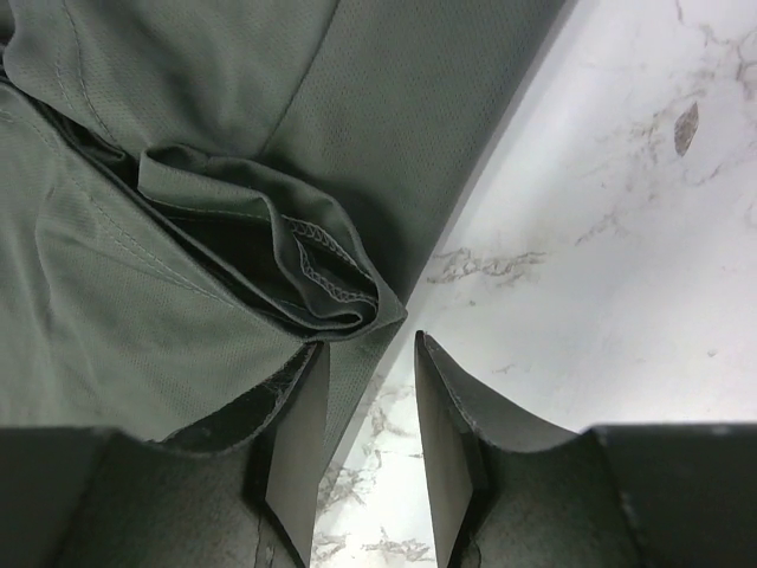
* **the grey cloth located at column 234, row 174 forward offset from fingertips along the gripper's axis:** 4.6 centimetres
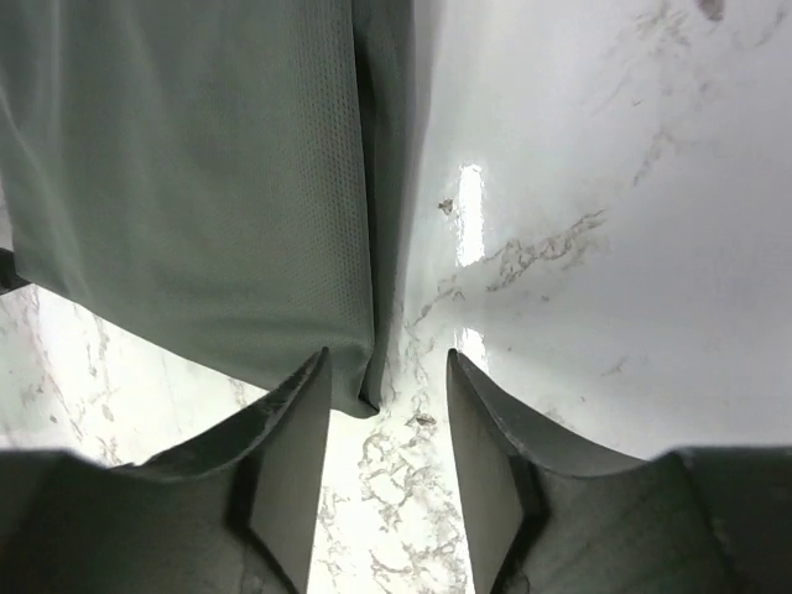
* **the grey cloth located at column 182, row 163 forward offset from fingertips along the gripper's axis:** 8.5 centimetres
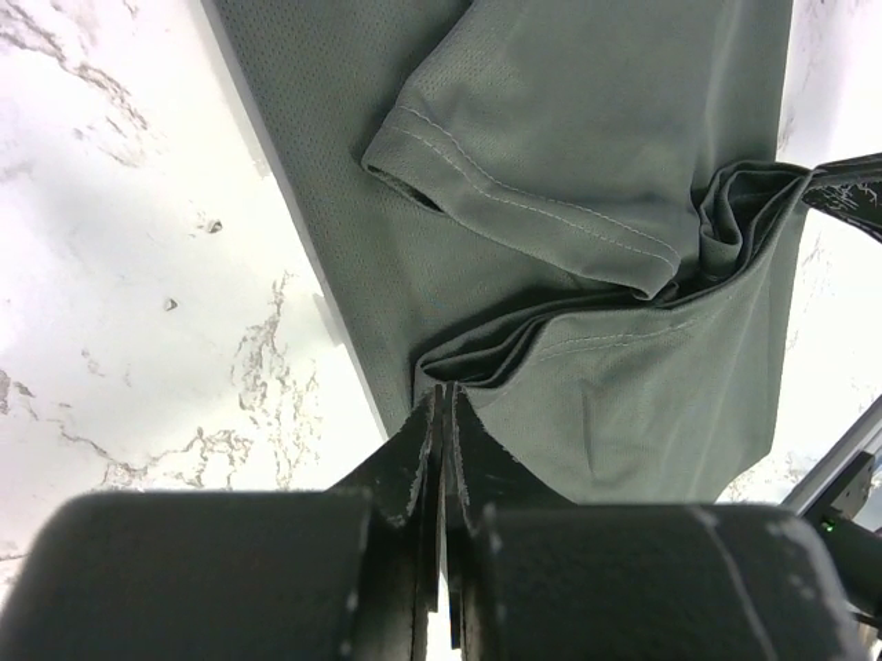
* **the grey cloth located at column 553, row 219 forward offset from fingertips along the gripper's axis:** 5.2 centimetres
